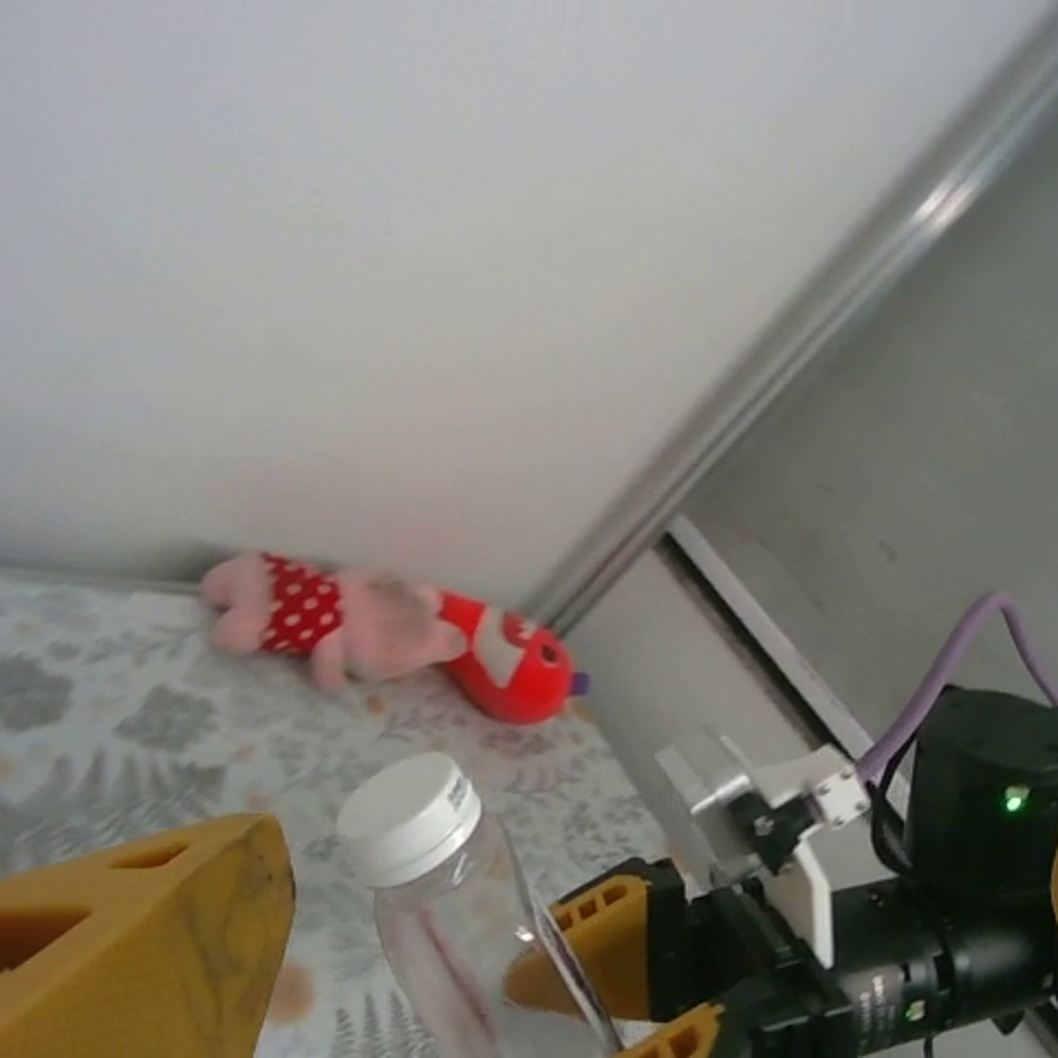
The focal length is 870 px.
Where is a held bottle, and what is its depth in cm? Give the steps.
Position in the image: (433, 882)
Endpoints: (393, 970), (534, 892)
Span in pixels = sqrt((534 - 393)**2 + (970 - 892)**2) = 161 px
True span ~ 4.7 cm
Distance from the camera = focal length * true span / span in pixels = 870 * 4.7 / 161 = 25.4 cm
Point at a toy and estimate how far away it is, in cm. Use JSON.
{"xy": [378, 629], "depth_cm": 73.8}
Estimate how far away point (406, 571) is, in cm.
93.8
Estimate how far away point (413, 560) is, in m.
0.931
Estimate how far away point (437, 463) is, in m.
0.845
